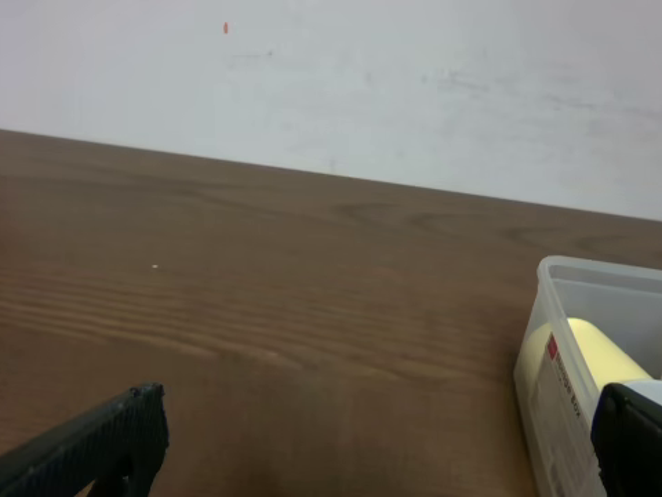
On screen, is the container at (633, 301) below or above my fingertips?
Above
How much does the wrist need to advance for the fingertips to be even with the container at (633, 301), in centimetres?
18.3 centimetres
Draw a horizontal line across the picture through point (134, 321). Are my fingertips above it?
No
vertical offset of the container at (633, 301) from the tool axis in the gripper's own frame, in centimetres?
9.1 centimetres down
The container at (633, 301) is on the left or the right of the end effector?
Right
